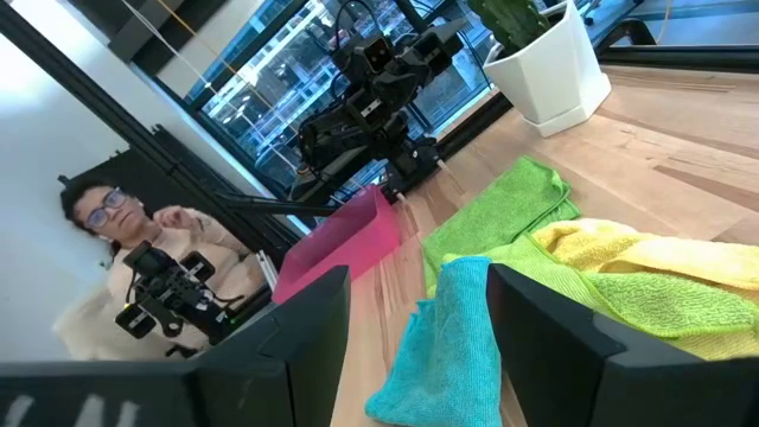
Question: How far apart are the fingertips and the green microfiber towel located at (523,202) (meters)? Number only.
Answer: 0.389

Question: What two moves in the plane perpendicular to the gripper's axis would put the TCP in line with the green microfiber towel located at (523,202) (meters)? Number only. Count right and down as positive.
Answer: (0.154, 0.093)

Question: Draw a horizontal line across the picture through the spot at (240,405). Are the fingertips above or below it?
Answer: above

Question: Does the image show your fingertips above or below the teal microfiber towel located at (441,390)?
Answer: above

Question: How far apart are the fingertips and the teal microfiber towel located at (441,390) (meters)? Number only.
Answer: 0.261

